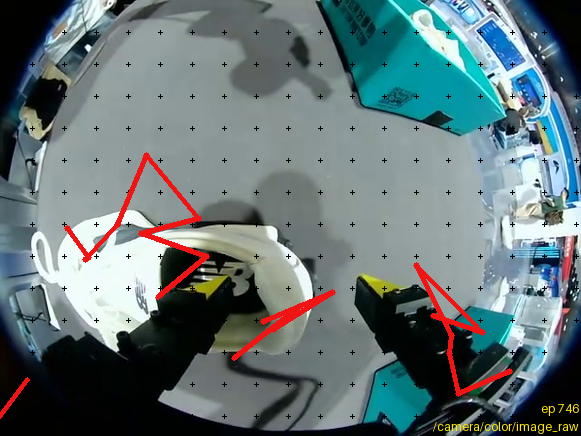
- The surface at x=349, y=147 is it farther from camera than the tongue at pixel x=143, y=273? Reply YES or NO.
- YES
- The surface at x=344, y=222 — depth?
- around 208 mm
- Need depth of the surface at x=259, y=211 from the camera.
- around 190 mm
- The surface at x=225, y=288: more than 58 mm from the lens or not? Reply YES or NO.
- YES
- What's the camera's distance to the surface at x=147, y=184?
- around 166 mm
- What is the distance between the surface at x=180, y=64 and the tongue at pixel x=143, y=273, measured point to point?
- around 276 mm
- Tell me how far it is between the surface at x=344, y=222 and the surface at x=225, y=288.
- around 149 mm
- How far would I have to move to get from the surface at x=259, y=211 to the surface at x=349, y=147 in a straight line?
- around 130 mm
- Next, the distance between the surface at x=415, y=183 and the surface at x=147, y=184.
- around 344 mm
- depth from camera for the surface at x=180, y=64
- around 181 mm
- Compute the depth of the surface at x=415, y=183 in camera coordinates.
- around 238 mm
